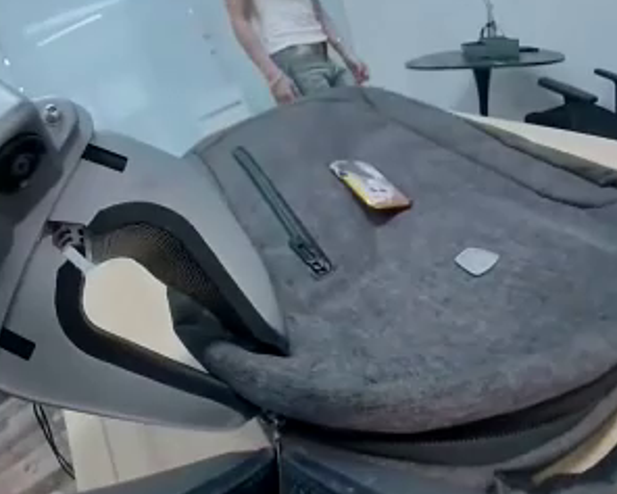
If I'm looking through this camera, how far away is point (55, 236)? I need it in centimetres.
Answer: 9.9
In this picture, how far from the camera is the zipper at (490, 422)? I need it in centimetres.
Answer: 10.6
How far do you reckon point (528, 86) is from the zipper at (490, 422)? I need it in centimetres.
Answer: 216.9
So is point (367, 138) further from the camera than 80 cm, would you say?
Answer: No.
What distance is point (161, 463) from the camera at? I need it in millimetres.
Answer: 152
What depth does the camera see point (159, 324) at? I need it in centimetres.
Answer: 26.6
